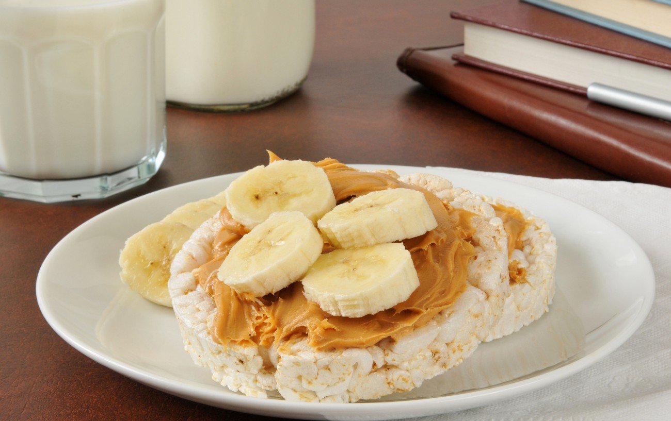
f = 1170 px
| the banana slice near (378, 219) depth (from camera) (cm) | 33.0 |
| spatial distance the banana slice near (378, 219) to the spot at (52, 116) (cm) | 17.3 |
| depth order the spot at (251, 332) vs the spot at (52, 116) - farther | spot at (52, 116) |
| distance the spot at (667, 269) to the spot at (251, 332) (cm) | 15.0 |
